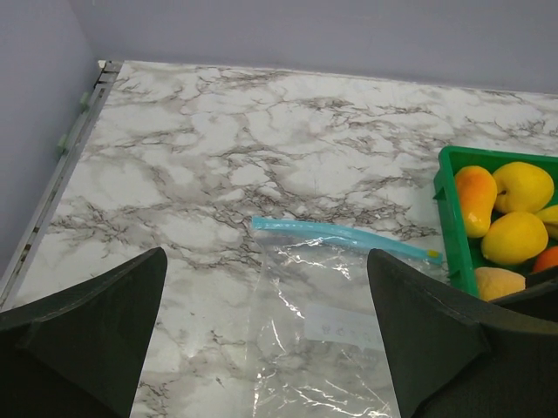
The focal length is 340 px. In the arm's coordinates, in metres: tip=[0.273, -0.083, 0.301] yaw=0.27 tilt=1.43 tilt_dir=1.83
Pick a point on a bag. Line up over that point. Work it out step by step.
Bag: pixel (316, 359)
Spot straight below the gripper: (258, 361)
Gap right in the image ≈ 0.068 m
Gap up in the image ≈ 0.003 m
Image right, in the arm's axes = (cos(yaw), sin(yaw)) = (cos(0.27), sin(0.27)) = (0.964, 0.267)
Image up, in the arm's axes = (-sin(yaw), cos(yaw)) = (-0.267, 0.964)
Move = gap right * image right + gap up * image up = 0.068 * (0.964, 0.267) + 0.003 * (-0.267, 0.964) = (0.065, 0.021) m
Target = tip + move = (0.273, -0.083) + (0.065, 0.021) = (0.338, -0.062) m
Length of the move = sqrt(0.065^2 + 0.021^2) = 0.068 m
Already lined up (within 0.02 m)? 0.068 >= 0.02, so no
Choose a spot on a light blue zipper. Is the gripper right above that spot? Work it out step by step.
Light blue zipper: pixel (337, 235)
Spot straight below the gripper: (258, 361)
Gap right in the image ≈ 0.093 m
Gap up in the image ≈ 0.138 m
Image right, in the arm's axes = (cos(yaw), sin(yaw)) = (cos(0.27), sin(0.27)) = (0.964, 0.267)
Image up, in the arm's axes = (-sin(yaw), cos(yaw)) = (-0.267, 0.964)
Move = gap right * image right + gap up * image up = 0.093 * (0.964, 0.267) + 0.138 * (-0.267, 0.964) = (0.053, 0.158) m
Target = tip + move = (0.273, -0.083) + (0.053, 0.158) = (0.326, 0.075) m
Length of the move = sqrt(0.053^2 + 0.158^2) = 0.167 m
Lined up (within 0.02 m)? 0.167 >= 0.02, so no
